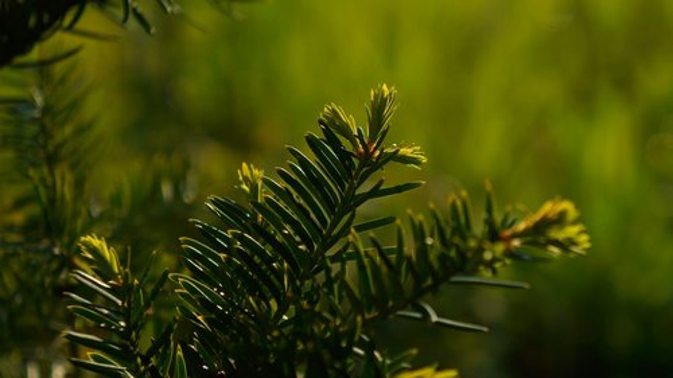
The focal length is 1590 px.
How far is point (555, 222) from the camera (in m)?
0.48
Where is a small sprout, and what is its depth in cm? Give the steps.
Pixel: (380, 110)
Edge pixels: (373, 140), (386, 86)
Size in pixels = √((386 − 373)² + (140 − 86)²) = 56 px
Physical size ≈ 1.8 cm
Distance from the camera = focal length × physical size ÷ size in pixels = 1590 × 1.8 ÷ 56 = 51.1 cm
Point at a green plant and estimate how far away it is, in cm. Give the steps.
Pixel: (308, 267)
Edge pixels: (70, 335), (567, 202)
Size in pixels = √((567 − 70)² + (335 − 202)²) = 514 px
Physical size ≈ 16.3 cm
Distance from the camera = focal length × physical size ÷ size in pixels = 1590 × 16.3 ÷ 514 = 50.4 cm
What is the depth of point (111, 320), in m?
0.50
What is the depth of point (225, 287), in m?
0.51
